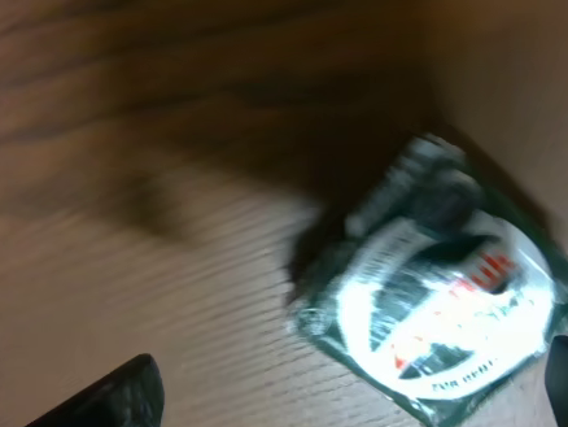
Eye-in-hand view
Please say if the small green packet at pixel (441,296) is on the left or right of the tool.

Should be right.

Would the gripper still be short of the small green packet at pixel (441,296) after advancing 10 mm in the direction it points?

Yes

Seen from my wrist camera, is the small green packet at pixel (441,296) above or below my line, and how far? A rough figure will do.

10 mm up.

